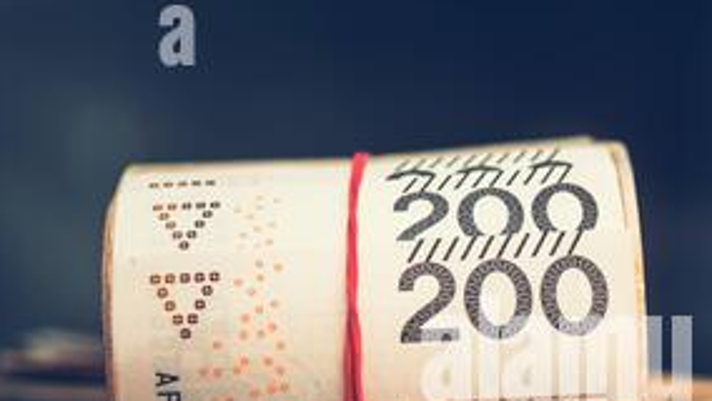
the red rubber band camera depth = 26.4 centimetres.
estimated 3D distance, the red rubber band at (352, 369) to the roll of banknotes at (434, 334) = 1.2 centimetres.
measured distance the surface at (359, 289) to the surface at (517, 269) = 2.1 centimetres.
